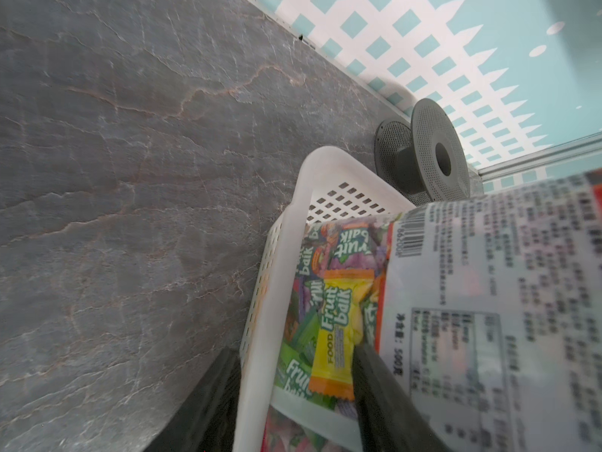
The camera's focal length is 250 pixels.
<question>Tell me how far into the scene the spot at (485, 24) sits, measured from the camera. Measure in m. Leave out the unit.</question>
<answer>0.380</answer>
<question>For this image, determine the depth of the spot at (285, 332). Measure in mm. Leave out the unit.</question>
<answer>147</answer>
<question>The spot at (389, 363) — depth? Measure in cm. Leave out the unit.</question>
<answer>10.6</answer>
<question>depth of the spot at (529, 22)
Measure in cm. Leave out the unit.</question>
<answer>37.6</answer>
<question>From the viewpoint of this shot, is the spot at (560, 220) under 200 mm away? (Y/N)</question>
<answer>Y.</answer>
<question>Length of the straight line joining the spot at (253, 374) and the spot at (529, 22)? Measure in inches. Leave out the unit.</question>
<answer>22.2</answer>
